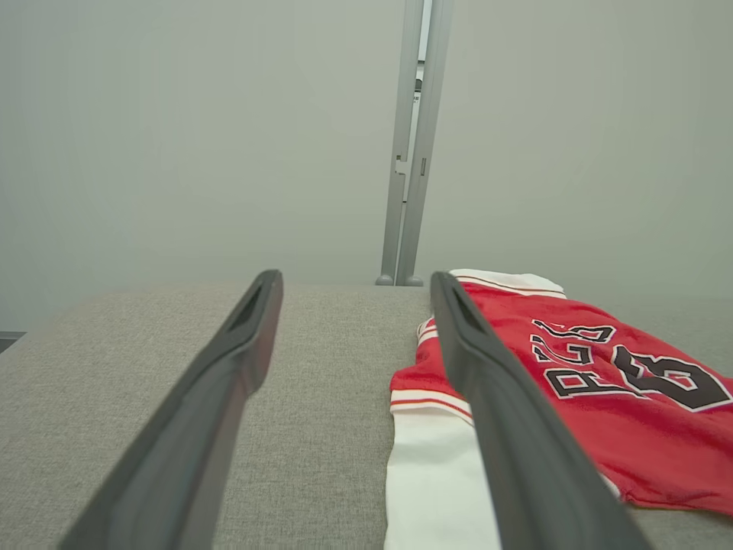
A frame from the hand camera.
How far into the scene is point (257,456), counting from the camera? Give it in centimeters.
25.4 centimeters
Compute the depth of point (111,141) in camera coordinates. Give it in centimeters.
67.6 centimeters
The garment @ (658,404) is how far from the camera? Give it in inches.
11.3 inches
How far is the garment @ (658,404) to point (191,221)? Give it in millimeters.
780 millimeters
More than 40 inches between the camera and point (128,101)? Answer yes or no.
no
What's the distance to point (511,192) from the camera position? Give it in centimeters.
79.1 centimeters
